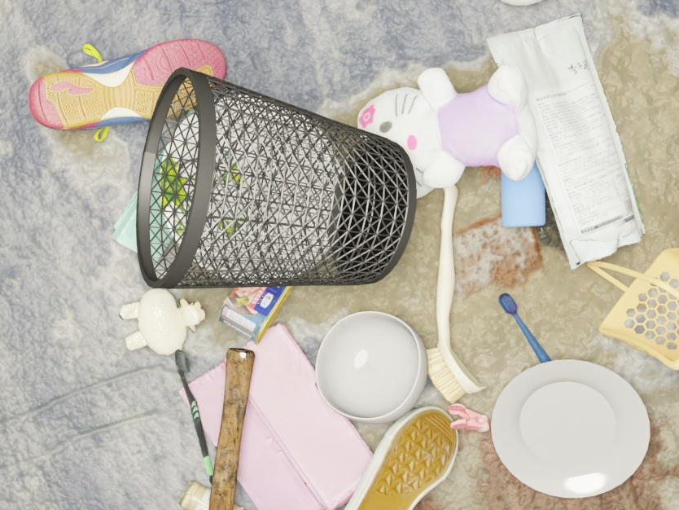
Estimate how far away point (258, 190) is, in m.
0.883
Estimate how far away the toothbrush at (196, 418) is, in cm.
95.4
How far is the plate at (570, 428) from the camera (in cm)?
88.8
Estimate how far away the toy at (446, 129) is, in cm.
82.7
